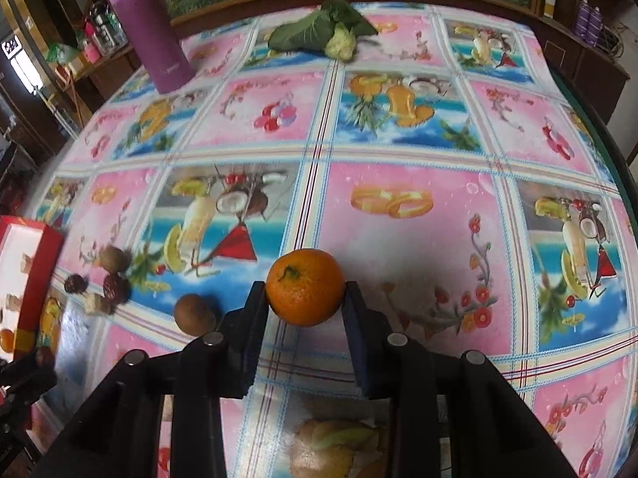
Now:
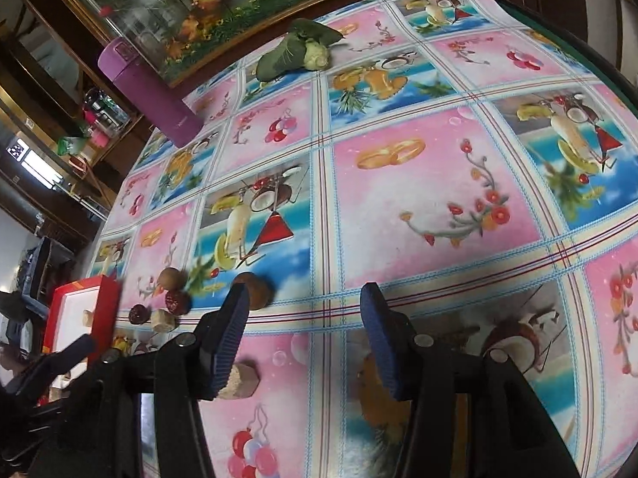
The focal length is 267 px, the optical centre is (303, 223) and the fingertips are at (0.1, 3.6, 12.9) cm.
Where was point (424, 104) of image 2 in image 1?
[445, 152]
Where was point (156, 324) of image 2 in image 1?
[90, 310]
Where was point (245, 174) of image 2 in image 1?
[221, 158]
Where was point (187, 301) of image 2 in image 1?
[126, 291]
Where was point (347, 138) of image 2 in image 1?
[348, 162]
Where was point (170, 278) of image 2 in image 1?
[112, 261]
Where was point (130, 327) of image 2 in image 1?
[64, 293]
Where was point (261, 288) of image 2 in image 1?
[208, 312]
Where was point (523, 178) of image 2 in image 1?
[517, 282]
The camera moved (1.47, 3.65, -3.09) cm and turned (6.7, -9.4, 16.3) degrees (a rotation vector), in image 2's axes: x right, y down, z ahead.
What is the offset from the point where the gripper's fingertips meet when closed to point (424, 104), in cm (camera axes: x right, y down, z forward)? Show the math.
In image 1: (445, 152)
Lens distortion: too large to triangulate
Depth by eye ≈ 19.7 cm
Right of the camera ≈ 10.5 cm
Down from the camera ≈ -10.3 cm
From the fingertips = (right, down, depth) - fingertips = (10.5, -10.3, 19.7) - (0.1, 3.6, 12.9) = (10.4, -13.9, 6.8) cm
Between the fingers? no
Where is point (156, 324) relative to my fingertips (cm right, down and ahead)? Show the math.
In image 1: (90, 310)
Lens distortion: too large to triangulate
Depth by eye ≈ 18.7 cm
Right of the camera ≈ -12.3 cm
Down from the camera ≈ 8.5 cm
From the fingertips = (right, down, depth) - fingertips = (-12.3, 8.5, 18.7) - (0.1, 3.6, 12.9) = (-12.4, 4.9, 5.8) cm
Between the fingers? no
